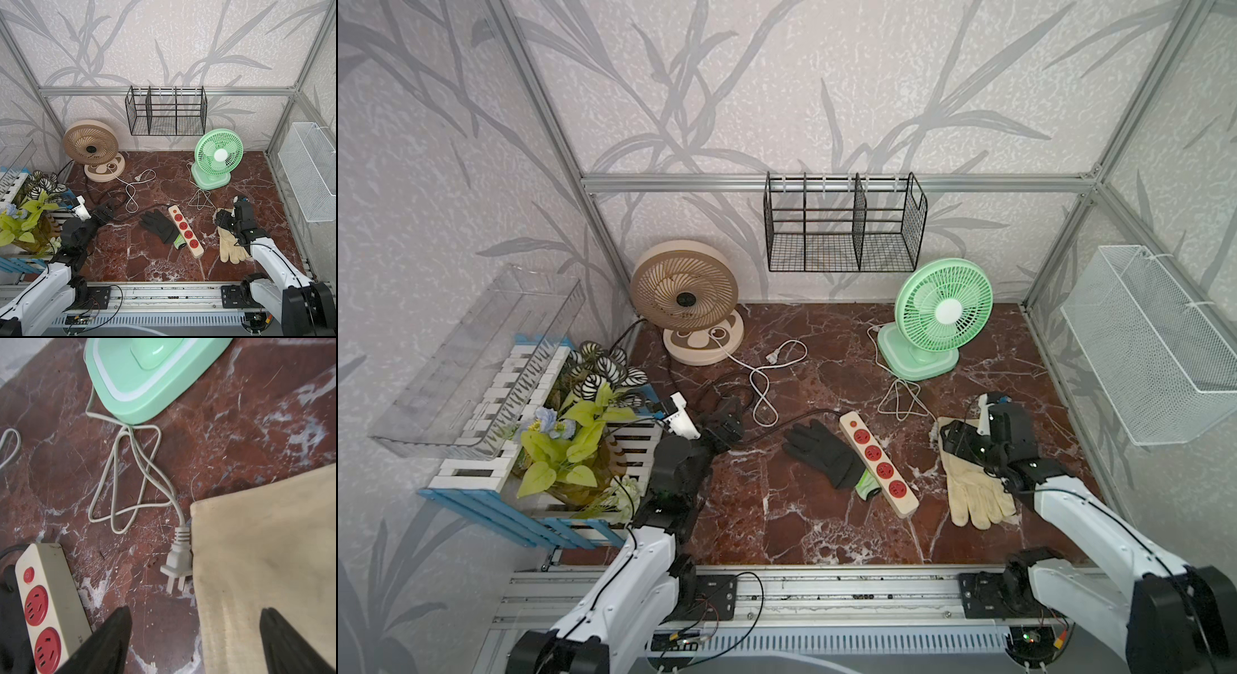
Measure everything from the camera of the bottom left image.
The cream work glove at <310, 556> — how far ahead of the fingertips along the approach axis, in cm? 3.8 cm.
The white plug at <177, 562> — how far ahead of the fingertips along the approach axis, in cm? 5.5 cm.
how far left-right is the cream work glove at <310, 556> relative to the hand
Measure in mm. Right by 77 mm.
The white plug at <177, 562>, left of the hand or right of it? Left.
